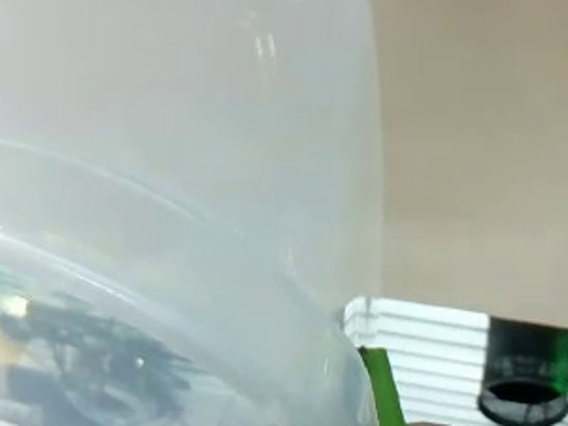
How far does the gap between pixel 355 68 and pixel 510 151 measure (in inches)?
3.39

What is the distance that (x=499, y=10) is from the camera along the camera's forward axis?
0.265 metres

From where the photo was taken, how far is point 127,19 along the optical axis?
0.282 meters

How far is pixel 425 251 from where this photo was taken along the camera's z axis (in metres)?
0.376

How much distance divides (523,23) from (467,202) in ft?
0.352

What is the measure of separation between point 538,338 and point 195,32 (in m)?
0.420

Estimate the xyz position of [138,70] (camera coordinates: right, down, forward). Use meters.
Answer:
(-0.062, -0.061, 0.286)

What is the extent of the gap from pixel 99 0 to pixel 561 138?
21.7 centimetres

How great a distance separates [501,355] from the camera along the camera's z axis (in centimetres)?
57.0

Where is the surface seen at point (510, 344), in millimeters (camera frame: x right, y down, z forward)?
(197, 114, 569)

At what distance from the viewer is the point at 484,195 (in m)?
0.335

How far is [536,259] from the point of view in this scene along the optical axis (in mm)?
356

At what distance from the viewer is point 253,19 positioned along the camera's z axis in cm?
27.8

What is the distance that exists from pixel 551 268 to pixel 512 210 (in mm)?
49

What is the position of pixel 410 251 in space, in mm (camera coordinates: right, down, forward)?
(70, 21, 379)

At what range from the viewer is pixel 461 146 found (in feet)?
1.046

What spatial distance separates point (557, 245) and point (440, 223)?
0.064 meters

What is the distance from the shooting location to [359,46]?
286 mm
